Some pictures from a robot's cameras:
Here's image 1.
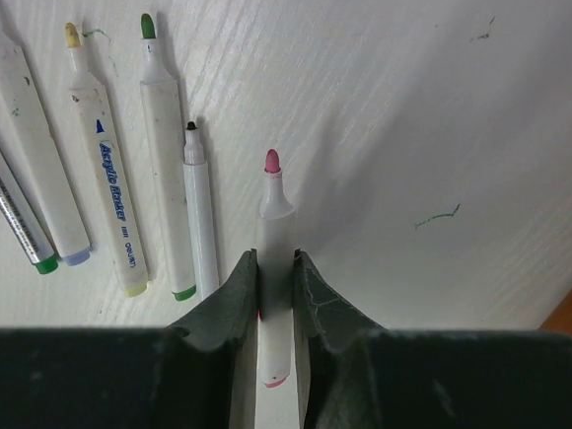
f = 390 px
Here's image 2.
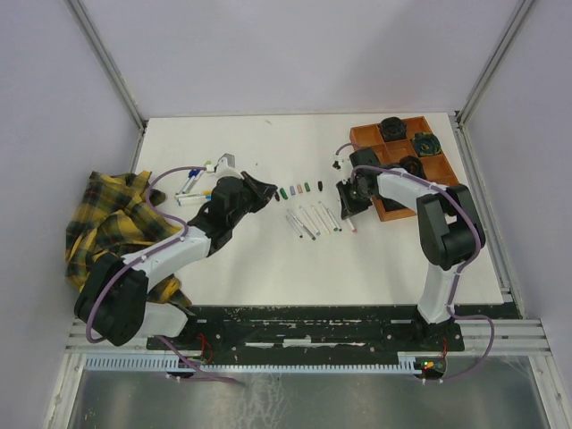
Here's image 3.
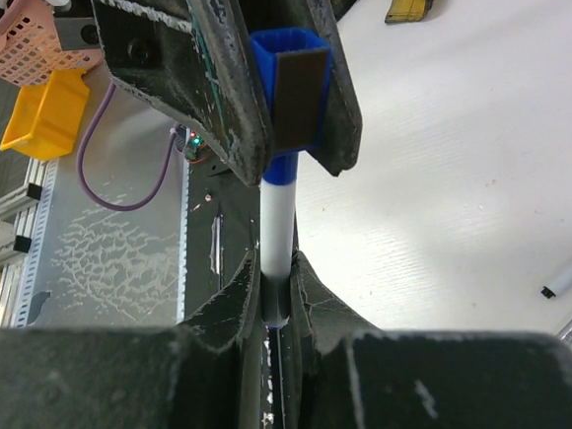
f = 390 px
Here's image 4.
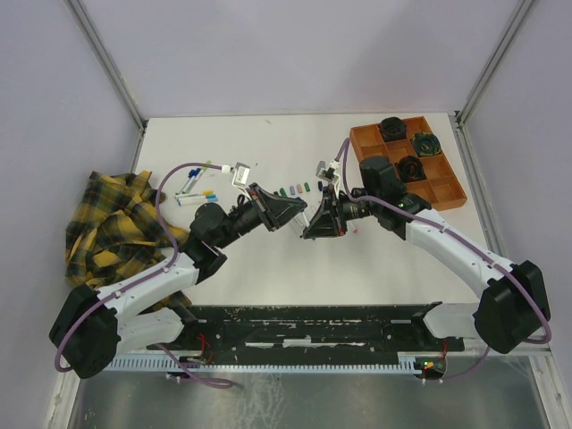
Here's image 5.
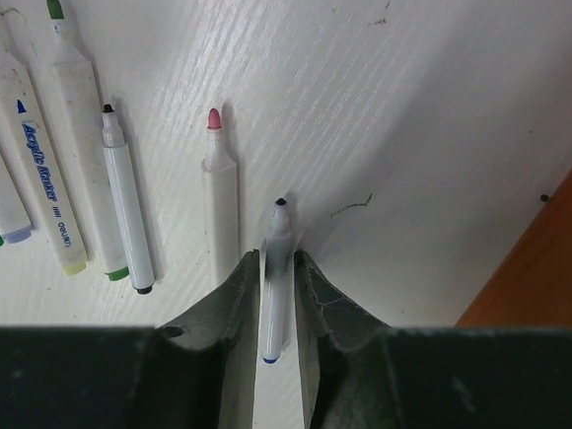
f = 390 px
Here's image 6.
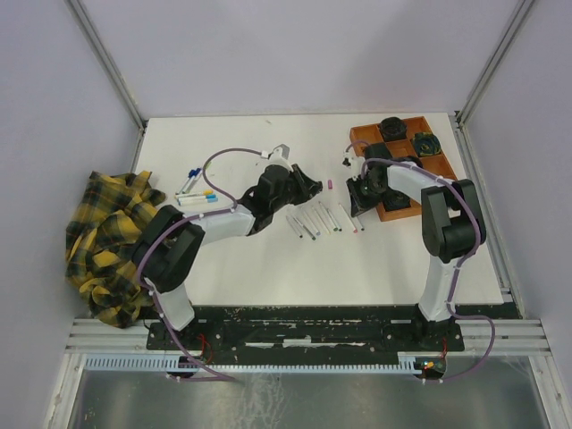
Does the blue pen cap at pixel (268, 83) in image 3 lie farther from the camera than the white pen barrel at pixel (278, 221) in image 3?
No

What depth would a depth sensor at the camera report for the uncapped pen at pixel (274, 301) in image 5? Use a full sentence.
The z-distance from the camera to the uncapped pen at pixel (274, 301) in image 5 is 15.8 centimetres.

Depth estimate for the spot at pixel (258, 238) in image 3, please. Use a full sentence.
The camera depth at the spot at pixel (258, 238) in image 3 is 43.2 centimetres.

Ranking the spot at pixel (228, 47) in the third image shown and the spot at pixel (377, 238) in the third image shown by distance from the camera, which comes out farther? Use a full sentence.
Given the spot at pixel (228, 47) in the third image shown and the spot at pixel (377, 238) in the third image shown, the farther one from the lens is the spot at pixel (377, 238) in the third image shown.

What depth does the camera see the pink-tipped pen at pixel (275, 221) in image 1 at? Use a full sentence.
The distance between the lens and the pink-tipped pen at pixel (275, 221) in image 1 is 12.3 centimetres.

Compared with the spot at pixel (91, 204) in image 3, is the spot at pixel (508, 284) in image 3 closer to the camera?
Yes

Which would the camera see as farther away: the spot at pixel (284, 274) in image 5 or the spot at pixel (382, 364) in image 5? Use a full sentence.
Looking at the spot at pixel (284, 274) in image 5 and the spot at pixel (382, 364) in image 5, the one further back is the spot at pixel (284, 274) in image 5.

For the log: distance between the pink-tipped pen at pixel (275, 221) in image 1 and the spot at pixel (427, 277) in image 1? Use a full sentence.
Measured in 3D, the distance from the pink-tipped pen at pixel (275, 221) in image 1 to the spot at pixel (427, 277) in image 1 is 6.7 centimetres.

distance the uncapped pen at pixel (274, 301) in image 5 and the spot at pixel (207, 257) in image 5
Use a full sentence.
Measured in 3D, the distance from the uncapped pen at pixel (274, 301) in image 5 to the spot at pixel (207, 257) in image 5 is 3.4 centimetres.

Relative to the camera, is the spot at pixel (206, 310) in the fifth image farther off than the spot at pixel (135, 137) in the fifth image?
No

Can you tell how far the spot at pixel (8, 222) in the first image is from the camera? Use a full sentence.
The camera depth at the spot at pixel (8, 222) in the first image is 17.0 centimetres.

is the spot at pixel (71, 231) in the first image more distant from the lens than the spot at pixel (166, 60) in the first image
Yes

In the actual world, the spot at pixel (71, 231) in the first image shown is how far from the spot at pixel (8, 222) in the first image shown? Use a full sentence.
distance from the spot at pixel (71, 231) in the first image shown to the spot at pixel (8, 222) in the first image shown is roughly 3.0 centimetres

